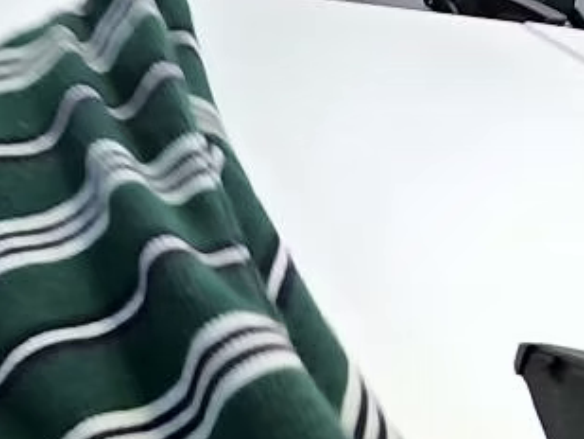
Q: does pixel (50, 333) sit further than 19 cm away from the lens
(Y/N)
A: N
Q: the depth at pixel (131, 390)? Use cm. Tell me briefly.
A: In camera coordinates, pixel (131, 390) has a depth of 10.4 cm.
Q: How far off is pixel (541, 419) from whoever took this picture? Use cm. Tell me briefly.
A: Seen from the camera, pixel (541, 419) lies at a depth of 8.7 cm.
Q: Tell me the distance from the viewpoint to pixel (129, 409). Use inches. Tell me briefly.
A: Measured from the camera, pixel (129, 409) is 4.0 in away.
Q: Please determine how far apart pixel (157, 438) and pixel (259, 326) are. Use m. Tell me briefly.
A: Pixel (157, 438) and pixel (259, 326) sit about 0.028 m from each other.
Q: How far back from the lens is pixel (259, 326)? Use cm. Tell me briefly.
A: Relative to the camera, pixel (259, 326) sits at a depth of 10.8 cm.
